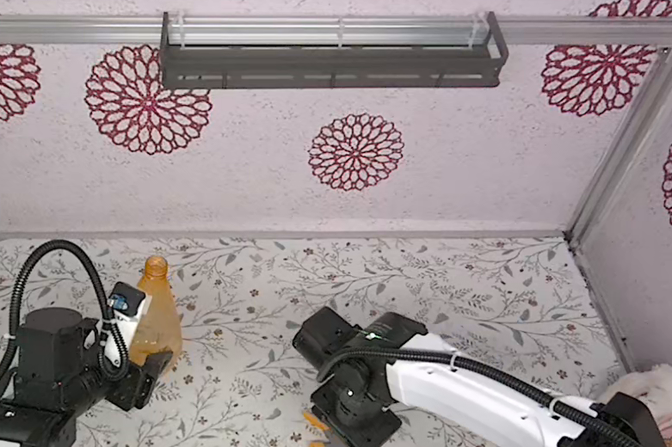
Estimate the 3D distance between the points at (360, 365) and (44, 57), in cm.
70.8
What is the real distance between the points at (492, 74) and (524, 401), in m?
0.567
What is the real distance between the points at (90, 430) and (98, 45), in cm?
59.0
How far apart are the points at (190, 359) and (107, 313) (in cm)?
38.2
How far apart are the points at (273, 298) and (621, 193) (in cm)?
65.6
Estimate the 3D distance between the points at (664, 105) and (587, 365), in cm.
43.5
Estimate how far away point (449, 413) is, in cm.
58.3
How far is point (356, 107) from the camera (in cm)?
107.9
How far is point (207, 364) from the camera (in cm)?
105.6
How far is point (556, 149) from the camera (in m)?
1.135
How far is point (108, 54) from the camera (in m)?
0.993
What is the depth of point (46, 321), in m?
0.640
